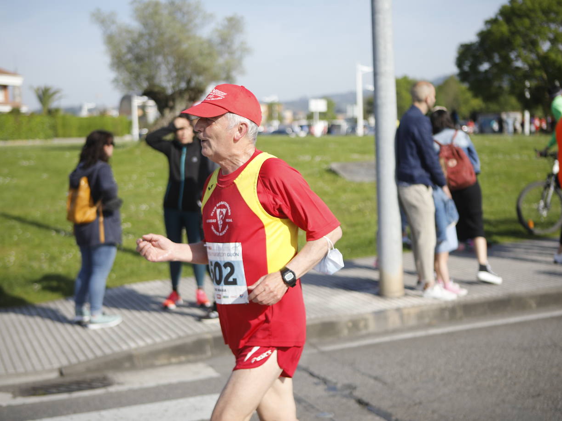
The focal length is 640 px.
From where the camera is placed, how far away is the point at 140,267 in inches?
357

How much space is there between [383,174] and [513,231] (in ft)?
16.1

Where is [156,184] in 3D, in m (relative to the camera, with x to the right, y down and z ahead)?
(-3.48, -0.73, 18.15)

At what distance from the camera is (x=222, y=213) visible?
287 centimetres

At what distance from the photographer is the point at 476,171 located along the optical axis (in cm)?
731

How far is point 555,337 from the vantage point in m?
5.45

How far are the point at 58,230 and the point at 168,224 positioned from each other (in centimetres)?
668

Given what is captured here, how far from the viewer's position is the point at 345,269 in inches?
329

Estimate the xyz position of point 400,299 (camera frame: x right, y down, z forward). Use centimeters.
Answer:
(122, 92, 657)

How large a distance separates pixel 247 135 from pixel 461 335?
3.67 metres

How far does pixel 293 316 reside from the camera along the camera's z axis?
2.86 m

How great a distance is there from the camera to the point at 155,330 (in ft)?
19.6

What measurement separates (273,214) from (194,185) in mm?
3662

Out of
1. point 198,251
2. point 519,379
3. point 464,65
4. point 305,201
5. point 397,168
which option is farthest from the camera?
point 464,65

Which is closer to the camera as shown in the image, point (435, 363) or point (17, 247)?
point (435, 363)

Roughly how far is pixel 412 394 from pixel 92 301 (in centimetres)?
325

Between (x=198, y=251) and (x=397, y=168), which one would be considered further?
(x=397, y=168)

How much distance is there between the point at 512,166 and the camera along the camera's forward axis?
18156mm

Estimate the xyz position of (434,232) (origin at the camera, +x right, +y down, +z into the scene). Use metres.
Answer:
(1.55, 0.23, 6.47)

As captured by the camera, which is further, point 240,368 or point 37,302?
point 37,302

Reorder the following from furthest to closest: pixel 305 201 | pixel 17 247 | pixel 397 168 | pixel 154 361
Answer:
pixel 17 247 → pixel 397 168 → pixel 154 361 → pixel 305 201

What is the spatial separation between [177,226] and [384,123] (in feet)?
7.65

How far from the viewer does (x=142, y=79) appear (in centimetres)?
3402
